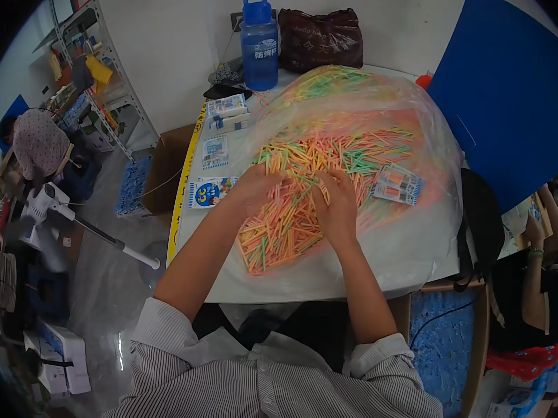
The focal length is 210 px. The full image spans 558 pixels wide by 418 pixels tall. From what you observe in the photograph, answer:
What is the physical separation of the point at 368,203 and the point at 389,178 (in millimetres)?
83

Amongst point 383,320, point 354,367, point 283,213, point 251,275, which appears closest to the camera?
point 354,367

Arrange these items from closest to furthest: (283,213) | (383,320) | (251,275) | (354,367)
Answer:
(354,367), (383,320), (251,275), (283,213)

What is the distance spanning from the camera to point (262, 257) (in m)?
0.377

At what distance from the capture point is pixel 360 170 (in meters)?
0.452

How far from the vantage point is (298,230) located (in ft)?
1.308

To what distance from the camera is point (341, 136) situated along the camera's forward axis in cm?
49.8

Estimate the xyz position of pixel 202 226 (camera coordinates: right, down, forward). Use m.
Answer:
(-0.103, 0.023, 0.277)

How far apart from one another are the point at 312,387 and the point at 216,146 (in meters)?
0.553

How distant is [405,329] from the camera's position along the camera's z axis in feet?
1.321

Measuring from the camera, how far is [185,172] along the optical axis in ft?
1.590

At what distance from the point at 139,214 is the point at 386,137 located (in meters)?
1.235

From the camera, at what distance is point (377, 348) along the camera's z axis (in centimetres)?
23.9

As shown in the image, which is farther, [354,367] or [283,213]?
[283,213]

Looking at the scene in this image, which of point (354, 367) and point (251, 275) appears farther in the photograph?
point (251, 275)

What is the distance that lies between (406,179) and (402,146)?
6.90 inches

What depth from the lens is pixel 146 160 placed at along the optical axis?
3.700ft

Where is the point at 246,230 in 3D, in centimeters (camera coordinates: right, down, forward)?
(-6.2, 4.1, 40.4)

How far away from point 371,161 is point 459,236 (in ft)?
0.979

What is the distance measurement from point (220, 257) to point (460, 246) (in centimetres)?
53.0

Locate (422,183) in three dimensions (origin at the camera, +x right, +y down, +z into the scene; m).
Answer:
(0.335, -0.065, 0.418)

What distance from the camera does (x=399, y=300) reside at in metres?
0.433
